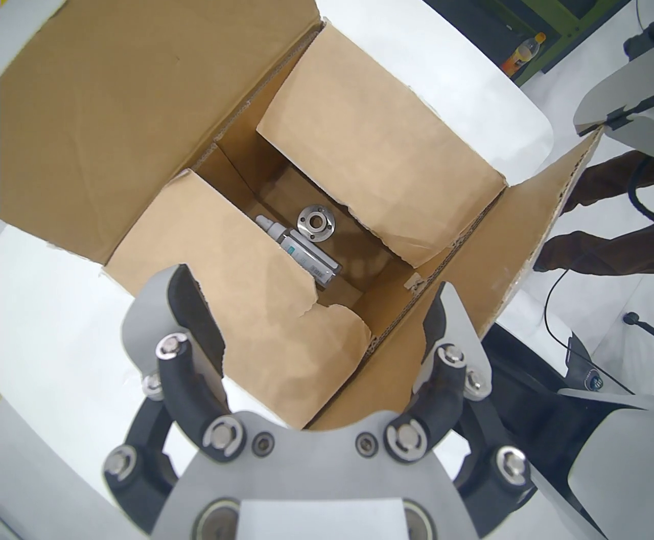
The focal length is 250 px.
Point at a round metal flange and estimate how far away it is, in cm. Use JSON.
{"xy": [317, 224], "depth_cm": 37.3}
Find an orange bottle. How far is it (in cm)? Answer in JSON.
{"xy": [528, 49], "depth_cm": 76.7}
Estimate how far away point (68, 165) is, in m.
0.164
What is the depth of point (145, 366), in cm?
8.1
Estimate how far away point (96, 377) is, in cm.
36.7
